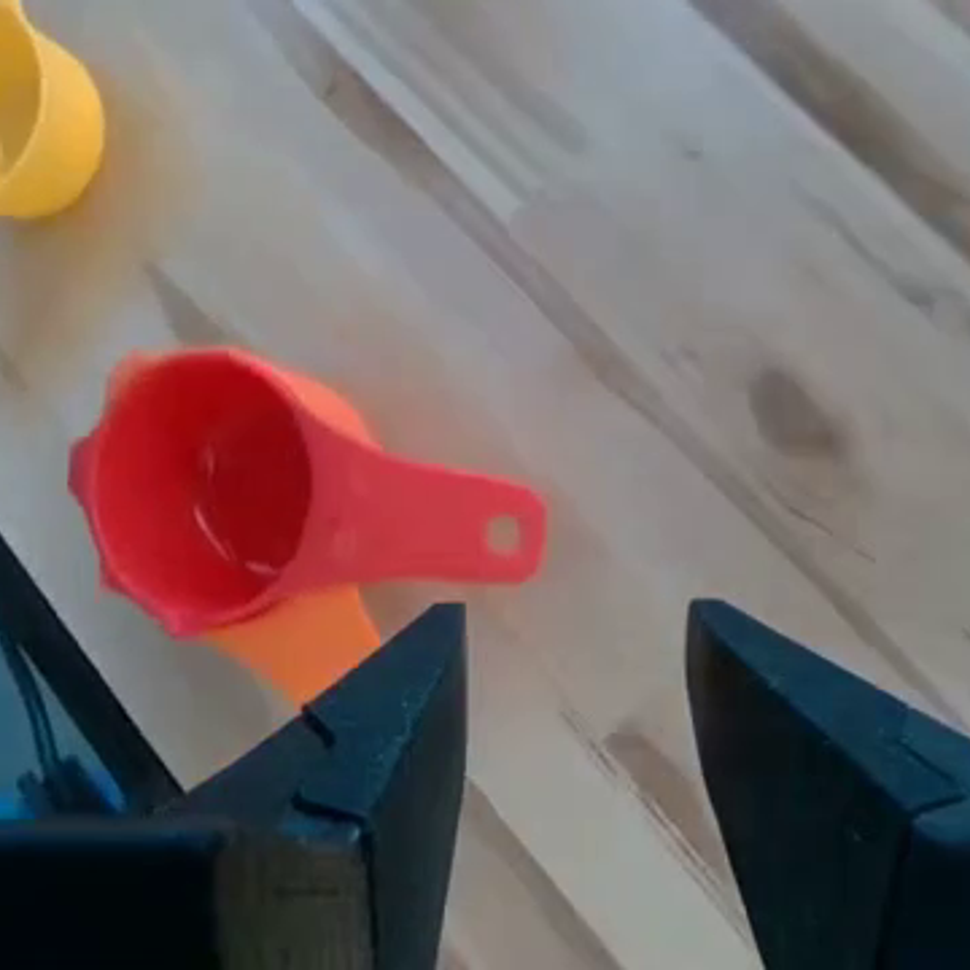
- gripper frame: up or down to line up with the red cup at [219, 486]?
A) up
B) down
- B) down
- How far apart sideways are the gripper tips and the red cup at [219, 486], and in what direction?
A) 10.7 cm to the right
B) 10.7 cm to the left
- B) 10.7 cm to the left
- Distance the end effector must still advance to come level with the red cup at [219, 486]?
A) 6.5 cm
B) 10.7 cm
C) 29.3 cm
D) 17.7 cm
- D) 17.7 cm
